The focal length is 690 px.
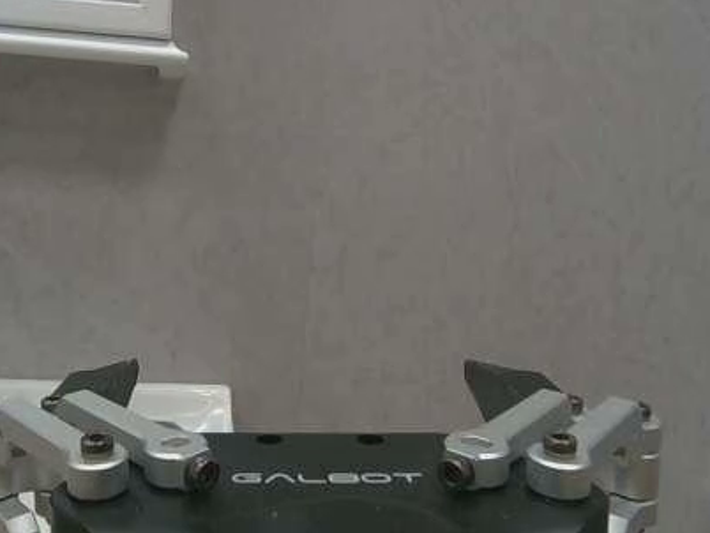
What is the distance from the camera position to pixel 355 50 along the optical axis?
2.737 feet

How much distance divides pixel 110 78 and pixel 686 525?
980 millimetres

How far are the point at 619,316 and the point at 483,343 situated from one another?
194mm

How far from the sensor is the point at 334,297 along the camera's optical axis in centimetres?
87.3

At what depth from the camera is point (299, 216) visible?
84.6cm

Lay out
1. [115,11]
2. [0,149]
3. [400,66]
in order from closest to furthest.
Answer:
[115,11] → [0,149] → [400,66]

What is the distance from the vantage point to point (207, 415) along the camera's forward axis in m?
0.810

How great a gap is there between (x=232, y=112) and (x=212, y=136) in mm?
38

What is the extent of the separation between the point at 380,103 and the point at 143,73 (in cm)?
29.0

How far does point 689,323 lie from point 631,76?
0.346 m

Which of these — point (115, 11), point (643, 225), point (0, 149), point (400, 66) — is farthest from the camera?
point (643, 225)

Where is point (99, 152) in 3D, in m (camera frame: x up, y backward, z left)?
(0.134, -0.773, 0.300)

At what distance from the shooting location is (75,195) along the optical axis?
0.772 meters

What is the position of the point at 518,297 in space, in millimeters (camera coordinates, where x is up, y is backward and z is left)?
(-38, -935, -208)

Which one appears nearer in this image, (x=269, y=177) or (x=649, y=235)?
(x=269, y=177)

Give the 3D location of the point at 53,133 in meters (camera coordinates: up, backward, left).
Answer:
(0.155, -0.756, 0.350)

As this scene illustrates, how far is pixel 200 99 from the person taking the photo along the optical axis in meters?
0.794

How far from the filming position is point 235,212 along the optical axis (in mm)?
825

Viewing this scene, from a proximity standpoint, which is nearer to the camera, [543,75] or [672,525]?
[543,75]

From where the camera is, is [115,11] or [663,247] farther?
[663,247]

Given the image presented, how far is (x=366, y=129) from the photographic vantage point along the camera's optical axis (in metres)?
0.852

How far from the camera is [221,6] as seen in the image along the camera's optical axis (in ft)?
2.575

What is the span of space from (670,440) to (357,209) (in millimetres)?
533
